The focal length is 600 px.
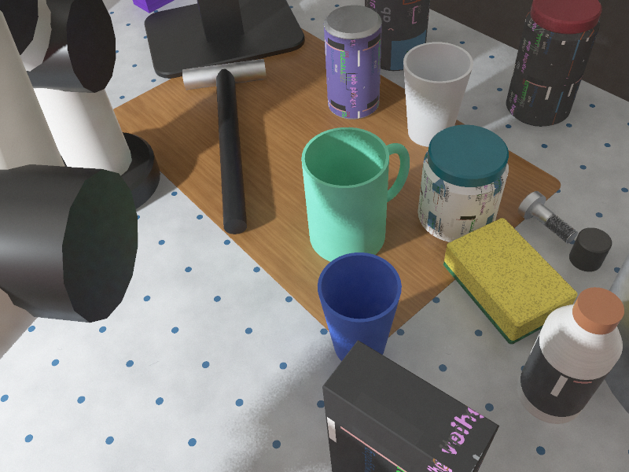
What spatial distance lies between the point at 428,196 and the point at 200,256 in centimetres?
24.4

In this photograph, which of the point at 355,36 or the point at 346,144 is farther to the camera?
the point at 355,36

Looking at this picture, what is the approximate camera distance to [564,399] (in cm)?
45.9

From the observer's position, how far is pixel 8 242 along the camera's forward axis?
30.7cm

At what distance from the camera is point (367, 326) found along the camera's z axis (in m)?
0.46

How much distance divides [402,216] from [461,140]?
0.11m

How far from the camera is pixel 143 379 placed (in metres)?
0.54

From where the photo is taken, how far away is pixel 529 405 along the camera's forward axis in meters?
0.50

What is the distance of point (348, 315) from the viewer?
1.804 feet

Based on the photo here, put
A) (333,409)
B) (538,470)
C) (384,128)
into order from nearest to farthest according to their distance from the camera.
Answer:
1. (333,409)
2. (538,470)
3. (384,128)

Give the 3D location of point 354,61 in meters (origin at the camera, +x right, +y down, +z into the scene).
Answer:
(0.045, -0.199, 0.681)

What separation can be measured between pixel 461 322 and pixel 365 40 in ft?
1.07

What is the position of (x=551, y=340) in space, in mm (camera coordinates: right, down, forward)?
(172, 76, 432)

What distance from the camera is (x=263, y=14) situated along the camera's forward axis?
0.90 metres

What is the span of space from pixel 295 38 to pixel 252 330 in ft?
1.54

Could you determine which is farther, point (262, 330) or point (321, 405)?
point (262, 330)

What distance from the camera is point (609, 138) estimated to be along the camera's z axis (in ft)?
2.31
